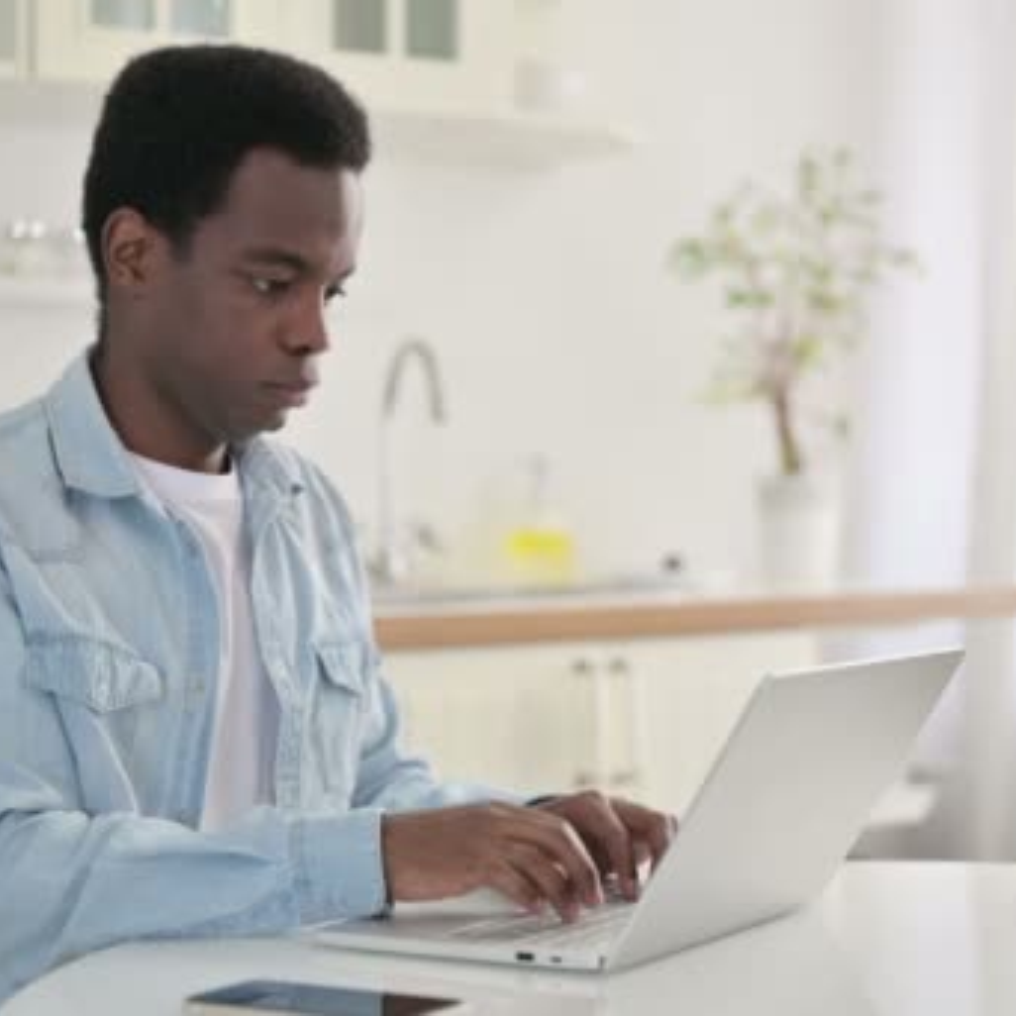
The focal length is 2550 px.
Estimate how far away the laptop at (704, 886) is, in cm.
137.2
